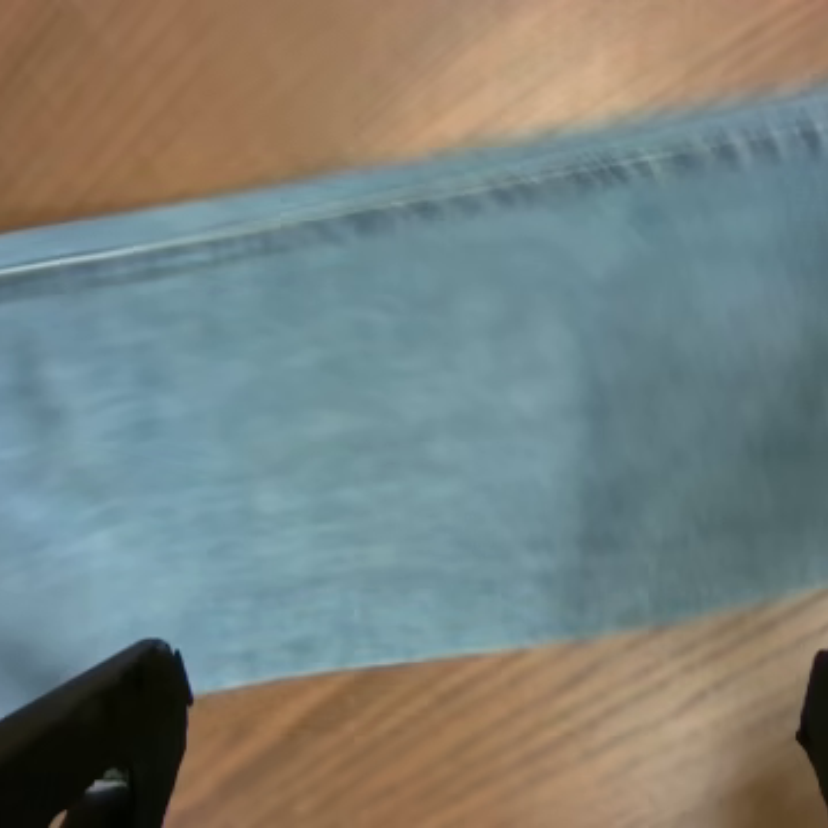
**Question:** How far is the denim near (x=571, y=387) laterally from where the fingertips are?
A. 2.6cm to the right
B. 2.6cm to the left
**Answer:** A

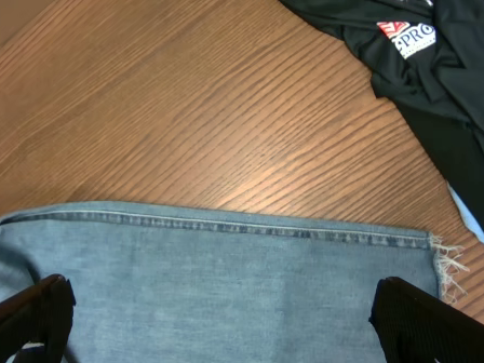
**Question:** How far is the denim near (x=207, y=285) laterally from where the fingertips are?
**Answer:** 1.7cm to the left

